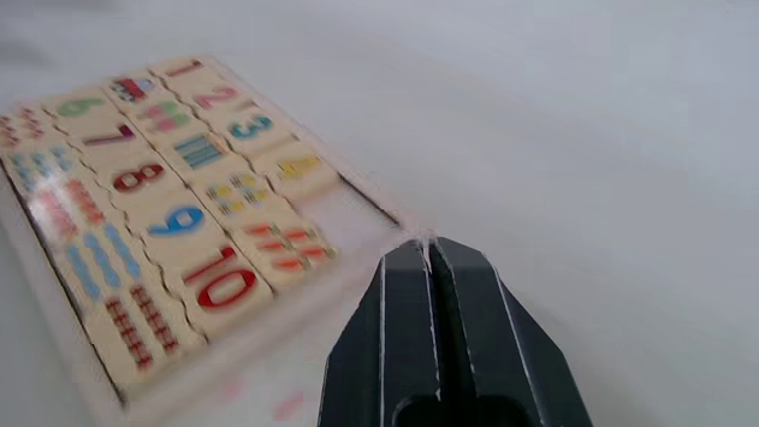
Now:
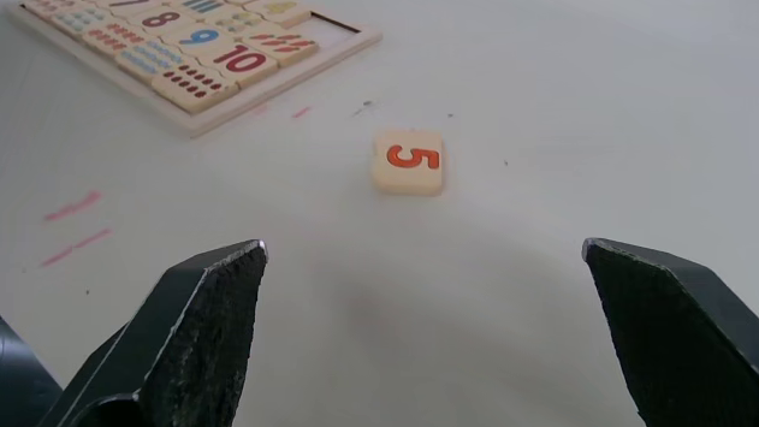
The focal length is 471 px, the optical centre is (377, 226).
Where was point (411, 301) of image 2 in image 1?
out of view
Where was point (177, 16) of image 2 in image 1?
[160, 172]
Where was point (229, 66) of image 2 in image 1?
[201, 297]
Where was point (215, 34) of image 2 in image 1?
[200, 217]
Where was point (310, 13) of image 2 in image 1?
[338, 178]
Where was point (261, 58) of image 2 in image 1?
[250, 281]
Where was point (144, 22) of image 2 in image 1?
[117, 181]
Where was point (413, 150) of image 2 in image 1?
out of view
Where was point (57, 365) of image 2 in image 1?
out of view
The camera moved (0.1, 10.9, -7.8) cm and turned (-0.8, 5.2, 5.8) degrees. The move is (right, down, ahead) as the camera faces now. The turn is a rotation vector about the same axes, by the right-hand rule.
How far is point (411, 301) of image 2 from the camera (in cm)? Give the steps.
Same point in image 1: out of view, so can't triangulate
Estimated depth ≈ 14.3 cm
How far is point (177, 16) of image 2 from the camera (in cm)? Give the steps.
Same point in image 1: (160, 172)
Lens distortion: small
Corrected for the turn = (160, 172) rotated by (0.8, -5.2, -5.8) degrees = (100, 188)
Shift in y = 188 − 16 = 172 px
Pixels from centre = 188 − 226 = -38 px
Depth = (focal length × move down − pixels from centre × move ahead) / shift = (471 × 10.9 − (-38) × (-7.8)) / 172 = (5133.9 − 296.4) / 172 = 4837.5 / 172 = 28.1 cm
